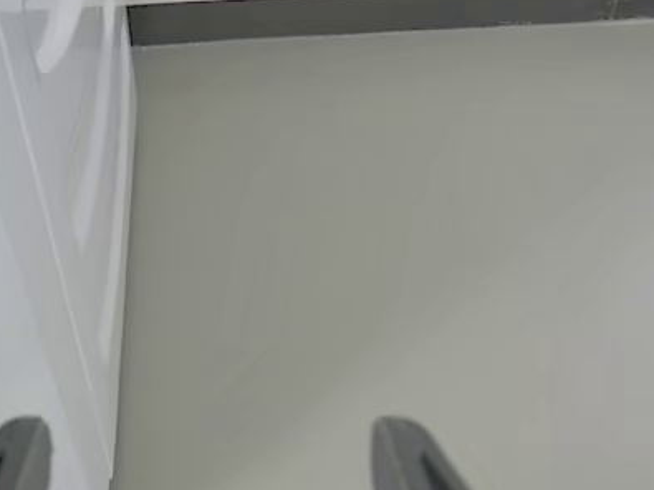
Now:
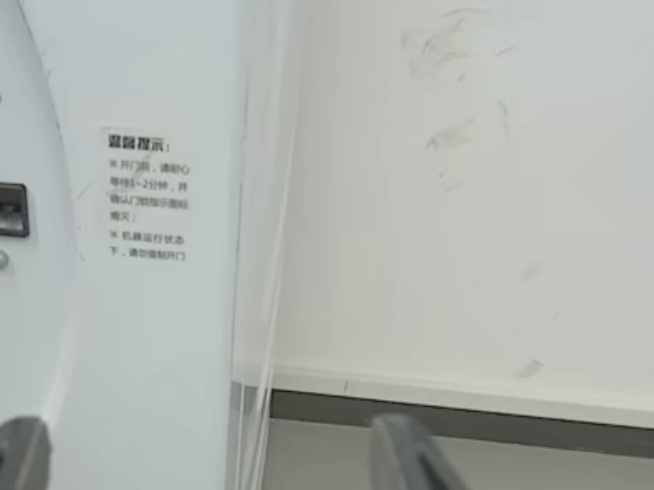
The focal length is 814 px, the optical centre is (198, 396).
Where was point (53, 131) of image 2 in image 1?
out of view
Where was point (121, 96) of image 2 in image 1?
out of view
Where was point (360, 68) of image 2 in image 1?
out of view
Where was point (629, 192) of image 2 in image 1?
out of view
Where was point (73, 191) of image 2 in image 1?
out of view
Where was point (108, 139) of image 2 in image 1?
out of view
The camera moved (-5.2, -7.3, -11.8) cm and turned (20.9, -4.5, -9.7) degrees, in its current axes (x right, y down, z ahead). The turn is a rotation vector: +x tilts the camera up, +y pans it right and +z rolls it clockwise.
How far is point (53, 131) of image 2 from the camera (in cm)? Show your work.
Same point in image 1: out of view, so can't triangulate
Depth ~ 30.3 cm
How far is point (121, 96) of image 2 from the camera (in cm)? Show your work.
Same point in image 1: out of view, so can't triangulate
Depth ~ 28.3 cm
